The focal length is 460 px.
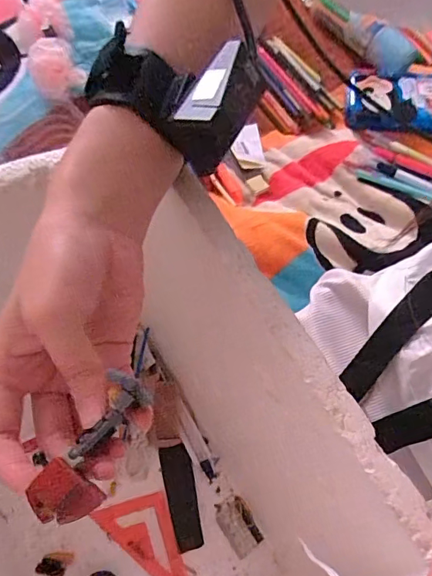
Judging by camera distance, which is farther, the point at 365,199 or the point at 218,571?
the point at 365,199

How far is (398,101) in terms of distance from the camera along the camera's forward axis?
0.72 m

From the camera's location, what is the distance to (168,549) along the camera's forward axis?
0.38 m

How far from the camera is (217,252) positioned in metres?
0.29

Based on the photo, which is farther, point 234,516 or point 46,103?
point 46,103

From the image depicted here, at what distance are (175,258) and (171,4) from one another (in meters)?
0.15

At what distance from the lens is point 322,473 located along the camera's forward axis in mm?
268

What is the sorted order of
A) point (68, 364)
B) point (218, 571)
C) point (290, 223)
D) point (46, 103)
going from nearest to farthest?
point (68, 364) < point (218, 571) < point (290, 223) < point (46, 103)

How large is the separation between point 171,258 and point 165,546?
256 mm

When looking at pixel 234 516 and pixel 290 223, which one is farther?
pixel 290 223

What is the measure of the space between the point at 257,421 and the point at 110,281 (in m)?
0.16

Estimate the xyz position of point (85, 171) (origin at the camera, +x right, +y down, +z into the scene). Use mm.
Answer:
(-63, -51, 246)

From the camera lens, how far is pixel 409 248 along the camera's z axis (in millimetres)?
604

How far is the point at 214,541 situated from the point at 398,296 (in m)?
0.28

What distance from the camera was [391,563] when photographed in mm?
229

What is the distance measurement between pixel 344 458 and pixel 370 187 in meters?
0.51

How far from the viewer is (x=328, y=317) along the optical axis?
46.7 centimetres

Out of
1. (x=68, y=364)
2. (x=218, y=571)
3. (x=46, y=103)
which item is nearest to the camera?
(x=68, y=364)

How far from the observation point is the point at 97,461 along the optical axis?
0.19m

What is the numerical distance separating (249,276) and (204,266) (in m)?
0.04

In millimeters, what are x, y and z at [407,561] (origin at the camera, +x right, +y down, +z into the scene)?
(102, 148, 216)

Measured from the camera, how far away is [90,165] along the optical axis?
0.816 ft

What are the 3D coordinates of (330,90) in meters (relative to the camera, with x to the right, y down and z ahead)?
(0.179, -0.282, 0.776)
